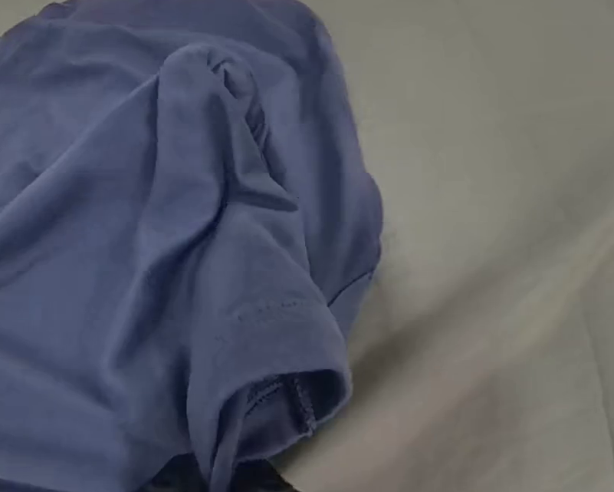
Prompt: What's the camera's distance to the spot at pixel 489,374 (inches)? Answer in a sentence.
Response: From the lens, the spot at pixel 489,374 is about 5.8 in away.

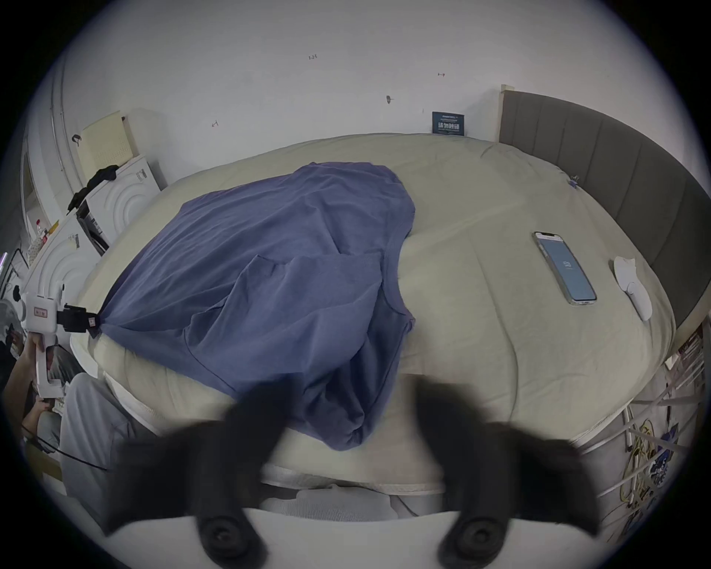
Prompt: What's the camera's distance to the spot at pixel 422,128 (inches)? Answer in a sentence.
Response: From the lens, the spot at pixel 422,128 is about 33.8 in away.

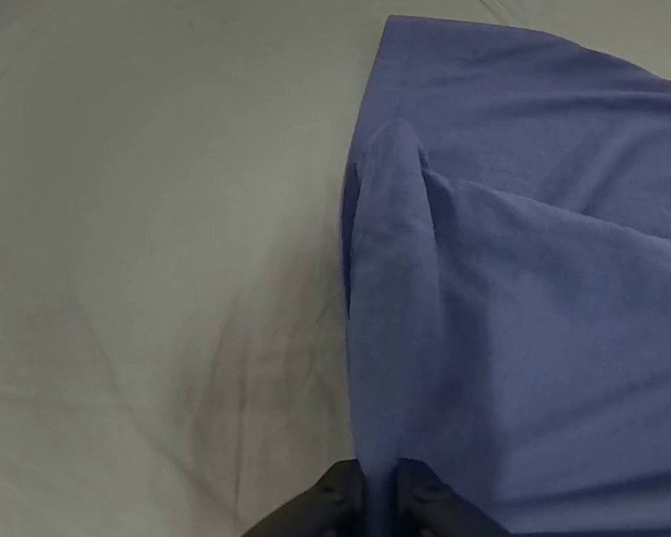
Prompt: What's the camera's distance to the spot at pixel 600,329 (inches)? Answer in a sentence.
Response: From the lens, the spot at pixel 600,329 is about 6.1 in away.

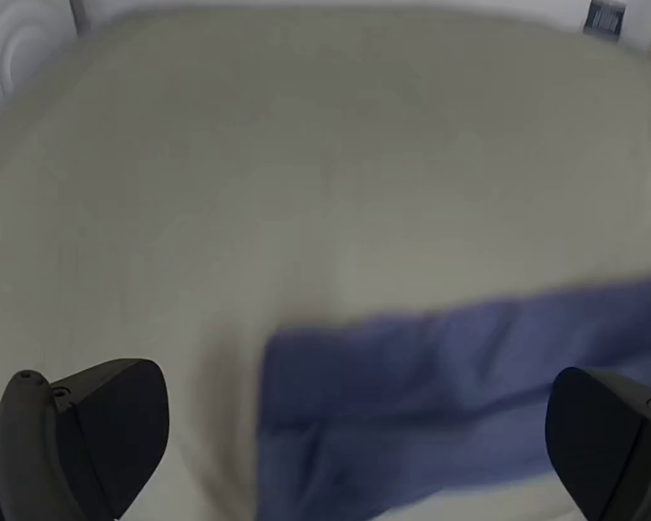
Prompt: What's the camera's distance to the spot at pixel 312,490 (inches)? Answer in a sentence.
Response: From the lens, the spot at pixel 312,490 is about 7.6 in away.

